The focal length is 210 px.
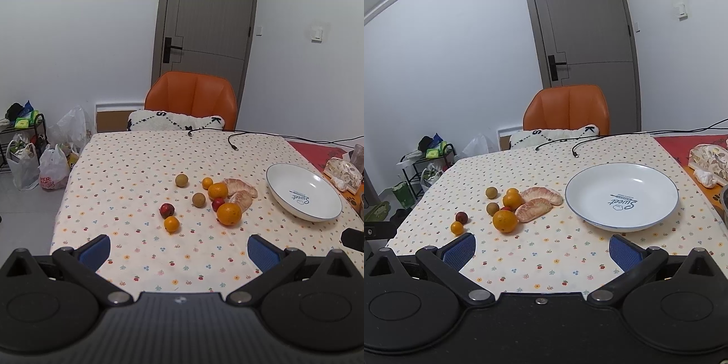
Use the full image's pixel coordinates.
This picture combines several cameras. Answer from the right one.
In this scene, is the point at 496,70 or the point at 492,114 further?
the point at 492,114

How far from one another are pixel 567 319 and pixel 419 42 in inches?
93.07

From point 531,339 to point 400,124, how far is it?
254.6 centimetres

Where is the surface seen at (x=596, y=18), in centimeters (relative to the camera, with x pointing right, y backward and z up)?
(44.8, -137.2, 143.0)

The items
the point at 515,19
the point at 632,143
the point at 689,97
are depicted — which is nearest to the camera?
the point at 632,143

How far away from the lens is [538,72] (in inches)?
65.48

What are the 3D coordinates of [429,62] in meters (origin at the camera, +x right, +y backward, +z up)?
(-1.131, -1.570, 1.177)

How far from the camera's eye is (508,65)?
5.339 feet

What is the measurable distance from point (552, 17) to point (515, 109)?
3.057 feet

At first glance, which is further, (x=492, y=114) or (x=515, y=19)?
(x=492, y=114)

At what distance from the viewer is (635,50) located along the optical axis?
1485mm

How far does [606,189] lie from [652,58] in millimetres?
1457

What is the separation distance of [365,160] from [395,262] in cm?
304.3

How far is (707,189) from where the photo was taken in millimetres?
362

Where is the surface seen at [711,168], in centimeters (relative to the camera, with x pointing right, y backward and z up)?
(38.5, -37.5, 3.3)

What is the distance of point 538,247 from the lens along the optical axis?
321 mm

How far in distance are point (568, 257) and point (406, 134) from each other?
2.38m

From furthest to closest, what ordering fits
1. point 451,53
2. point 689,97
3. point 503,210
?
1. point 451,53
2. point 689,97
3. point 503,210

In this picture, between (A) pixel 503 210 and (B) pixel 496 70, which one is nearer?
(A) pixel 503 210

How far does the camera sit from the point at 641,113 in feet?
5.71

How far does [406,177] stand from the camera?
6.415 ft

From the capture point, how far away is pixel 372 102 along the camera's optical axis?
5.606 feet

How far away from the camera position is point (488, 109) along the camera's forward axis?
1.83 m
